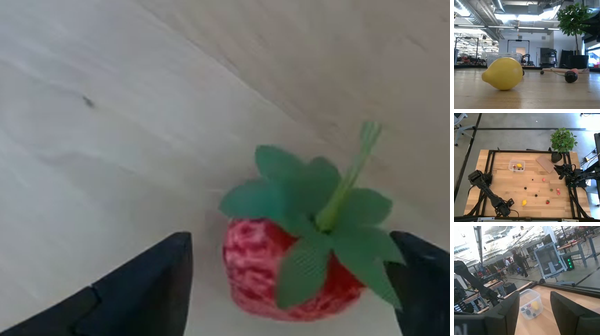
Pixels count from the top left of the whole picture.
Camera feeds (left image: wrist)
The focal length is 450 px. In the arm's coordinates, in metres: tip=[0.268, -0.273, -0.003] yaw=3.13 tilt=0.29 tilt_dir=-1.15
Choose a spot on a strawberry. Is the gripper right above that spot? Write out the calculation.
Strawberry: pixel (290, 262)
Spot straight below the gripper: (294, 253)
Error right in the image ≈ -0.001 m
Error up in the image ≈ 0.002 m
Image right, in the arm's axes = (cos(yaw), sin(yaw)) = (cos(3.13), sin(3.13)) = (-1.000, 0.012)
Image up, in the arm's axes = (-sin(yaw), cos(yaw)) = (-0.012, -1.000)
Move = error right · image right + error up · image up = -0.001 · (-1.000, 0.012) + 0.002 · (-0.012, -1.000) = (0.001, -0.002) m
New position = tip + move = (0.268, -0.273) + (0.001, -0.002) = (0.269, -0.275) m
Distance to move = √(0.001² + (-0.002)²) = 0.002 m
Lined up (within 0.02 m)? 0.002 < 0.02, so yes
